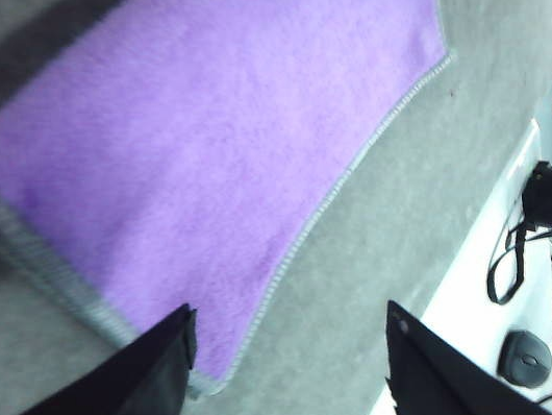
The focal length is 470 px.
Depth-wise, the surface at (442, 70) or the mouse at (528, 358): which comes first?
The surface at (442, 70).
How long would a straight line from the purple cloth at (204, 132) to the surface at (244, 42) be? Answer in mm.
36 mm.
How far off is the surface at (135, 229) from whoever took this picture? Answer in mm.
144 mm.
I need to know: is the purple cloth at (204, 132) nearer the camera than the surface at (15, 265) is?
No.
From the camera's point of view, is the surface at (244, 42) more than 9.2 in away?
No.
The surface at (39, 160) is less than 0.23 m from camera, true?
Yes.
